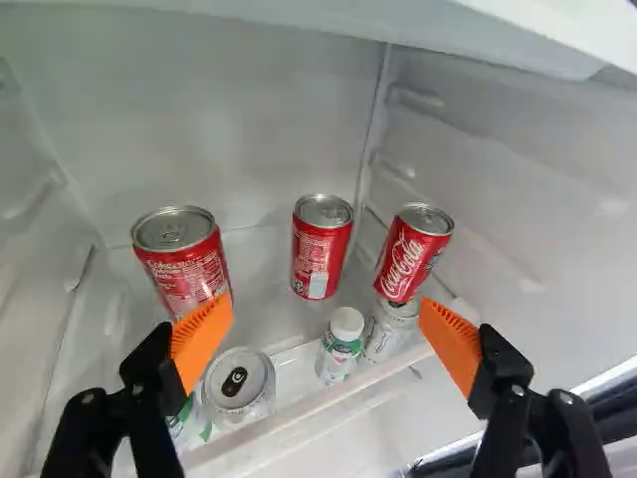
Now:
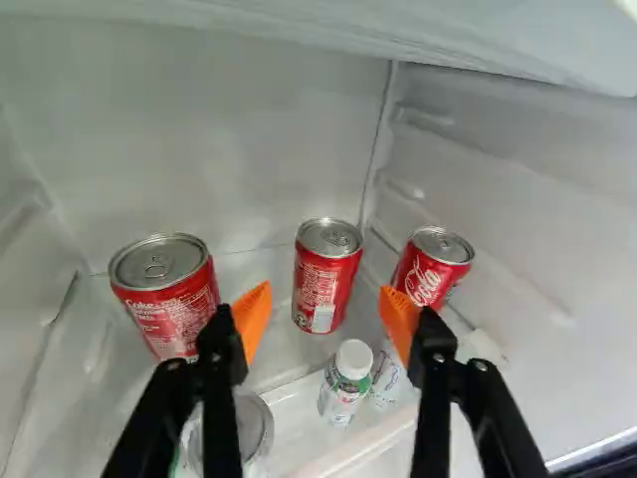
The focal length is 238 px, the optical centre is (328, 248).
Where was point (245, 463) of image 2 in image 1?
[251, 403]
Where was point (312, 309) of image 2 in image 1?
[308, 276]
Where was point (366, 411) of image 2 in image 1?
[359, 373]
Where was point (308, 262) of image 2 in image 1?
[303, 232]
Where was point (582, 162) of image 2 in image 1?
[552, 141]
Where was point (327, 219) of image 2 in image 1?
[322, 195]
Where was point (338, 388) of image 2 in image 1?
[333, 349]
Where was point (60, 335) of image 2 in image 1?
[82, 300]
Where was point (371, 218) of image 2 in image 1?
[366, 196]
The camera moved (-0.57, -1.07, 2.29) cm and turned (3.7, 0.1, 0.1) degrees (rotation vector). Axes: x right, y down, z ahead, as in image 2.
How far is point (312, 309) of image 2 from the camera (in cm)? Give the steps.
Match in image 1: (308, 276)
Lens distortion: small
Corrected for the turn = (308, 276) rotated by (-3.7, -0.1, -0.1) degrees = (307, 292)
Parallax in y = 292 − 309 = -17 px
Pixels from centre = 292 − 248 = 44 px
Depth = (focal length × move down − pixels from centre × move ahead) ÷ parallax = (238 × (-1.07) − 44 × 2.29) ÷ (-17) = (-254.66 − 100.76) ÷ (-17) = -355.42 ÷ (-17) = 20.9 cm
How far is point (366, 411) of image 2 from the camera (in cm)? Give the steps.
Match in image 1: (359, 373)
Lens distortion: small
Corrected for the turn = (359, 373) rotated by (-3.7, -0.1, -0.1) degrees = (360, 393)
Parallax in y = 393 − 411 = -18 px
Pixels from centre = 393 − 248 = 145 px
Depth = (focal length × move down − pixels from centre × move ahead) ÷ parallax = (238 × (-1.07) − 145 × 2.29) ÷ (-18) = (-254.66 − 332.05) ÷ (-18) = -586.71 ÷ (-18) = 32.6 cm
